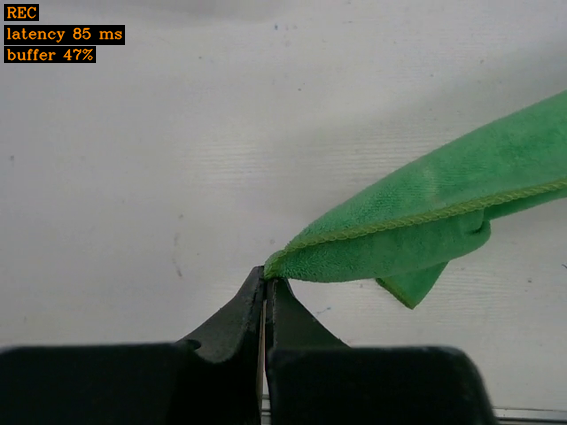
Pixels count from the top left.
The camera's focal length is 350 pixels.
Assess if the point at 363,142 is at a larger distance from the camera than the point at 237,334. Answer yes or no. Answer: Yes
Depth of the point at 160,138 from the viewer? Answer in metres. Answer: 0.336
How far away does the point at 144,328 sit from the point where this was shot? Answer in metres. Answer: 0.340
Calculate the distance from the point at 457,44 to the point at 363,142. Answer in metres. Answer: 0.120
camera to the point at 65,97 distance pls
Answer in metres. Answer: 0.346
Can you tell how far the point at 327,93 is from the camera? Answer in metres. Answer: 0.318
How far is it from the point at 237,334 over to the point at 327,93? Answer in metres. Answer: 0.281
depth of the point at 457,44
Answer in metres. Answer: 0.305
